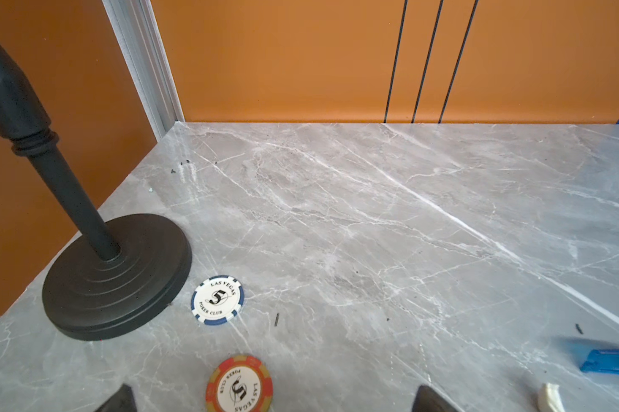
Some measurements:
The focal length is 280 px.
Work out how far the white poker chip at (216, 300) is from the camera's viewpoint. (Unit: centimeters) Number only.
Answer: 21.3
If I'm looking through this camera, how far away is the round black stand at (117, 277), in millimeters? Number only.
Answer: 217
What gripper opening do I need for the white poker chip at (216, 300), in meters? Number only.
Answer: 0.040
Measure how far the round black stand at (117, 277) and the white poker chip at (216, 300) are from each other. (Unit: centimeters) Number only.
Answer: 7.8
